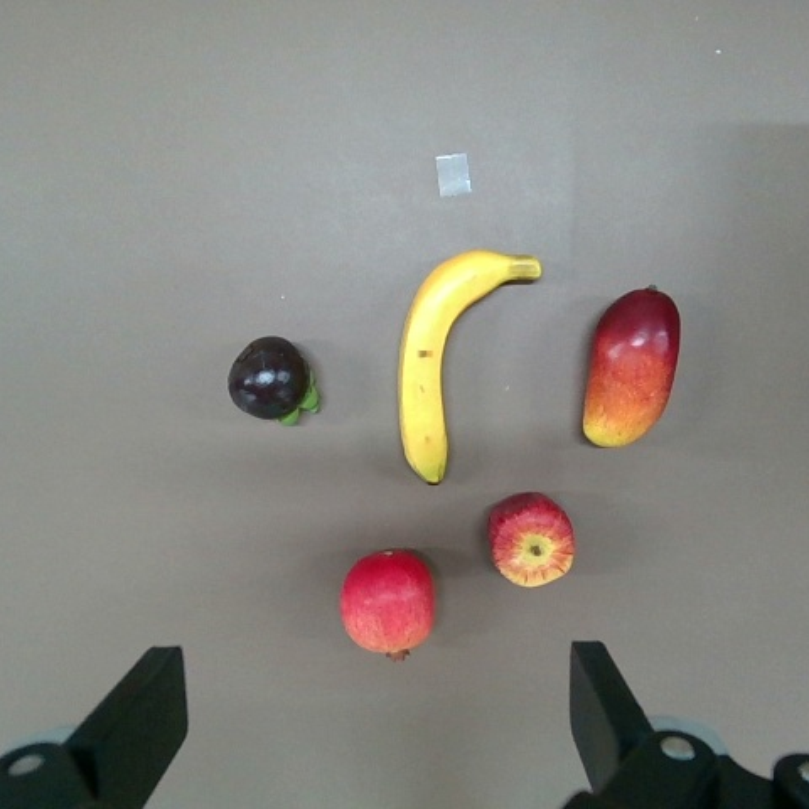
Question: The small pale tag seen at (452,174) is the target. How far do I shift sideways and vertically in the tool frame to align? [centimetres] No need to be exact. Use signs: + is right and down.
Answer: [3, -21]

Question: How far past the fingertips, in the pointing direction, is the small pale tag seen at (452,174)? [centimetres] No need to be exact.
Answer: 35

